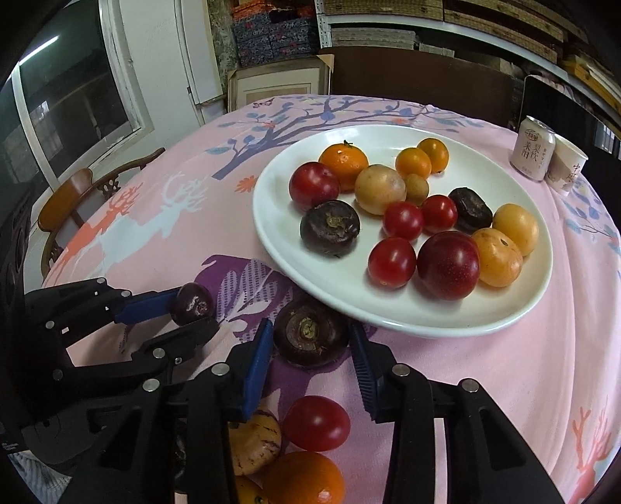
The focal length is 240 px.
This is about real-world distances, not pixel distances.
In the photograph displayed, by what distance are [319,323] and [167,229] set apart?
0.20m

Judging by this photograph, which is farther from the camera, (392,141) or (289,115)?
(289,115)

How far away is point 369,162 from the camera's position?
238 mm

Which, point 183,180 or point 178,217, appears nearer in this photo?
point 178,217

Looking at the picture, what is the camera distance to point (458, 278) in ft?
0.36

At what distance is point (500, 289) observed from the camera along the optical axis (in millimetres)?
126

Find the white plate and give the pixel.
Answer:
(408, 318)

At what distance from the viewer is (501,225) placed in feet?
0.44

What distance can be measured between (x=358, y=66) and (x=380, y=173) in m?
1.05

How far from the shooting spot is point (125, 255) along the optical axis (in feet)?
0.67

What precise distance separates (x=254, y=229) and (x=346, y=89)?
1.07 metres

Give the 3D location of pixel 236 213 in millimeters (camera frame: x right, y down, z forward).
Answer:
(-74, -51, 221)

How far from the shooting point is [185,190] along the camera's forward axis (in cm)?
26.4

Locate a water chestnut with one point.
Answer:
(311, 336)

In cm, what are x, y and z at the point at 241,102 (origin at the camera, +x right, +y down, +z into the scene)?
(-40.5, -94.0, 110.7)

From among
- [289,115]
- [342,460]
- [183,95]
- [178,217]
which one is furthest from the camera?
[183,95]

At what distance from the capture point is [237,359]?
88mm

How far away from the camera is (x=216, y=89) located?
1.07m
